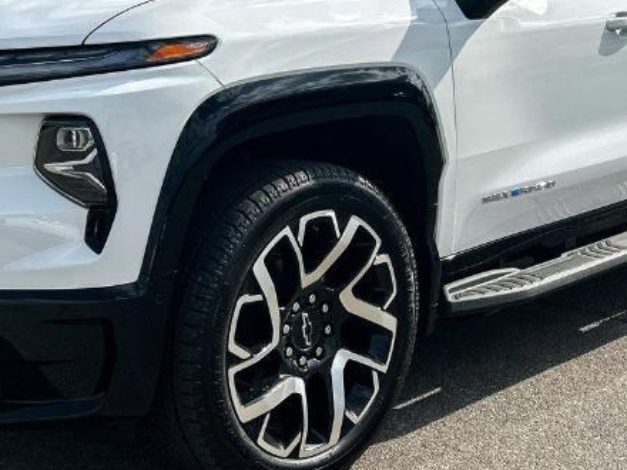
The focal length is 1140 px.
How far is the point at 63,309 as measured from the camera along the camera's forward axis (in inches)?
104

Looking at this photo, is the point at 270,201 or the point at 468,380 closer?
the point at 270,201

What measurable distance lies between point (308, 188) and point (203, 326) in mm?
456

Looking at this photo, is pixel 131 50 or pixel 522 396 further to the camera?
pixel 522 396

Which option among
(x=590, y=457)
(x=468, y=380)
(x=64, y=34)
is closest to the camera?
(x=64, y=34)

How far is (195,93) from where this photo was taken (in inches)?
106

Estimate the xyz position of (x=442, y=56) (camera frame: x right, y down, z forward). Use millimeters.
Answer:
(376, -521, 3275)

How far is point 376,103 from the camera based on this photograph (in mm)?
3091

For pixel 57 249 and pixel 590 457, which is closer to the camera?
pixel 57 249

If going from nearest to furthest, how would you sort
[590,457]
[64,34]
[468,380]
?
[64,34]
[590,457]
[468,380]

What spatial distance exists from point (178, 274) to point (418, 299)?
841mm

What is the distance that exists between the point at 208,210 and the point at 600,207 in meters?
1.83

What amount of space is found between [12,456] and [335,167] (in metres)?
1.33

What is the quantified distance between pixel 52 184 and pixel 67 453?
45.3 inches

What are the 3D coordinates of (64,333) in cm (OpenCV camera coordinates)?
(-57, 23, 265)

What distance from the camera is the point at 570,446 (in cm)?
348

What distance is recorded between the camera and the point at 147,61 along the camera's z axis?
263 cm

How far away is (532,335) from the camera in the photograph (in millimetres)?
4508

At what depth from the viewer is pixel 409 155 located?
3.29 m

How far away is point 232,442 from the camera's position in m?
2.90

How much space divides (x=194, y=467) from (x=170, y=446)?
9 centimetres

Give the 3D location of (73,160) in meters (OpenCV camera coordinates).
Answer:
(-0.55, -0.17, 2.60)

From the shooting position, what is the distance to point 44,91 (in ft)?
8.44
